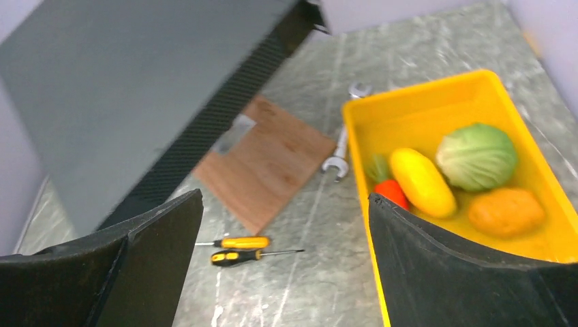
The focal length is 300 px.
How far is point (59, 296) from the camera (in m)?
0.061
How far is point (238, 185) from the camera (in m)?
0.556
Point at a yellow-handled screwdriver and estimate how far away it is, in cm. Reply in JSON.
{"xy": [257, 242], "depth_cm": 49.1}
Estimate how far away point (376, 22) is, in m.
0.673
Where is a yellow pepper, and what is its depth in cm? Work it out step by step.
Location: (414, 170)
Edge pixels: (399, 148), (445, 217)
Span in the image = √((445 - 399)² + (217 - 148)²) = 83 px
Physical span ≈ 11.9 cm
Depth = focal length × physical span / span in the image = 300 × 11.9 / 83 = 43.0 cm
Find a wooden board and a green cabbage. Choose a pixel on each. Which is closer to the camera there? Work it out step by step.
Wooden board: pixel (255, 176), depth ≈ 55.6 cm
Green cabbage: pixel (476, 157), depth ≈ 39.2 cm
Comparison: 39.2 < 55.6
Closer to the camera: green cabbage
